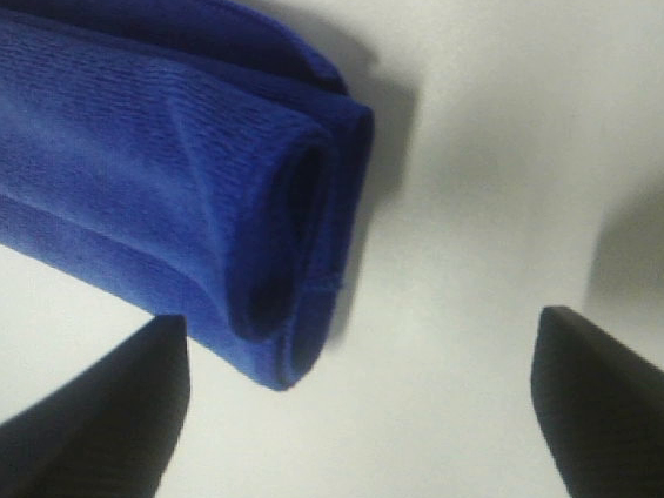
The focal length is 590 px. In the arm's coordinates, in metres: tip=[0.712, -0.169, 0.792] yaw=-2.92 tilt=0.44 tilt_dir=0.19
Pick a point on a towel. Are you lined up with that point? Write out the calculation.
Towel: pixel (215, 187)
Where the gripper would land: (418, 272)
Offset right in the picture ≈ -0.032 m
Offset up in the picture ≈ 0.032 m
Picture right, in the arm's axes = (cos(yaw), sin(yaw)) = (cos(-2.92), sin(-2.92)) = (-0.976, -0.220)
Picture up, in the arm's axes = (-sin(yaw), cos(yaw)) = (0.220, -0.976)
Move = offset right × picture right + offset up × picture up = -0.032 × (-0.976, -0.220) + 0.032 × (0.220, -0.976) = (0.038, -0.024) m
Goal = tip + move = (0.712, -0.169) + (0.038, -0.024) = (0.750, -0.193) m
Distance to move = √(0.038² + (-0.024)²) = 0.045 m
Lined up (within 0.02 m)? 0.045 ≥ 0.02, so no
